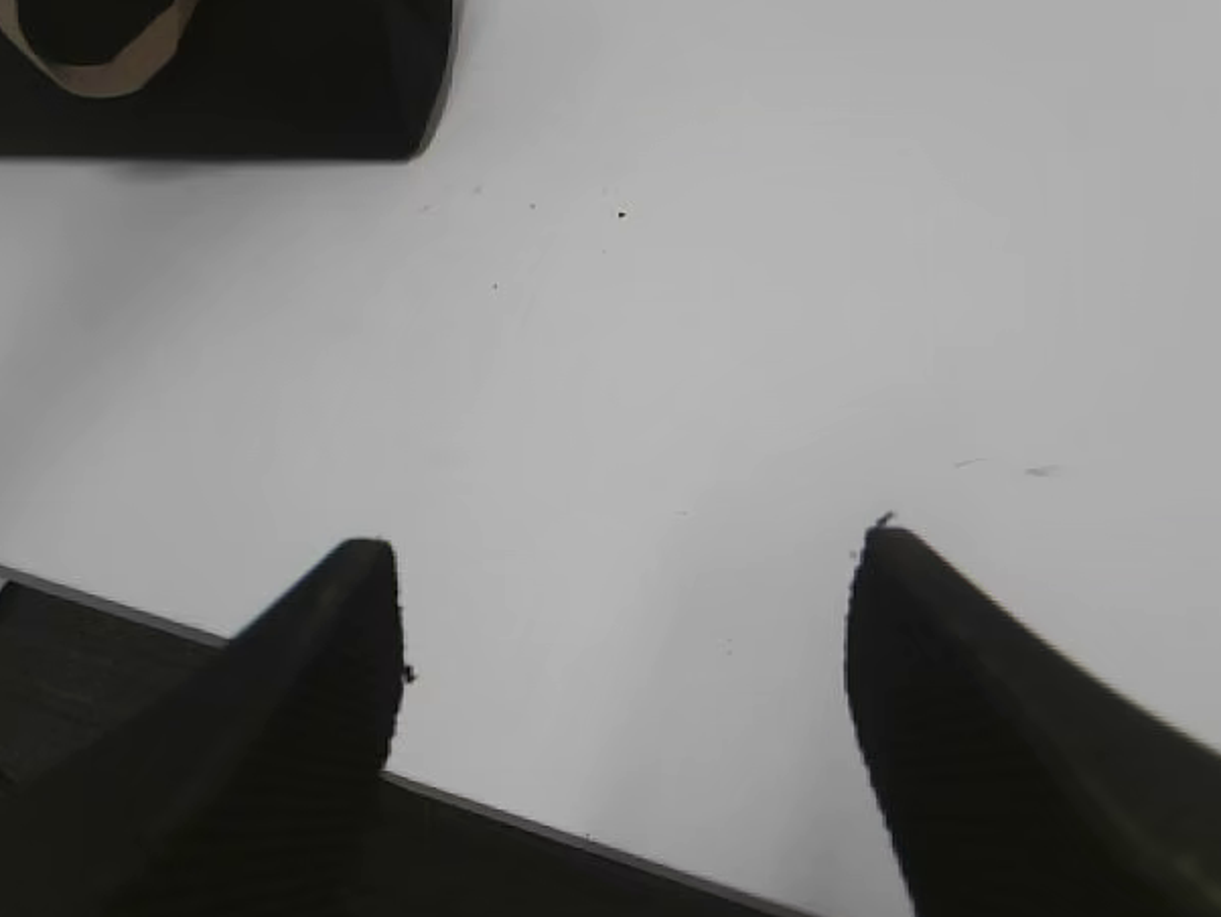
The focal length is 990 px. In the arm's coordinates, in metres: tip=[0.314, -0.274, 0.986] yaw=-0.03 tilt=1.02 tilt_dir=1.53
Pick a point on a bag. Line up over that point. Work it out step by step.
Bag: pixel (220, 61)
Going straight down, the gripper lands at: (615, 892)
Gap right in the image ≈ -0.175 m
Gap up in the image ≈ 0.340 m
Image right, in the arm's axes = (cos(yaw), sin(yaw)) = (cos(-0.03), sin(-0.03)) = (1.000, -0.030)
Image up, in the arm's axes = (-sin(yaw), cos(yaw)) = (0.030, 1.000)
Move = gap right * image right + gap up * image up = -0.175 * (1.000, -0.030) + 0.340 * (0.030, 1.000) = (-0.165, 0.345) m
New position = tip + move = (0.314, -0.274) + (-0.165, 0.345) = (0.149, 0.071) m
Length of the move = sqrt((-0.165)^2 + 0.345^2) = 0.382 m
Lined up before moving (within 0.02 m)? 0.382 >= 0.02, so no
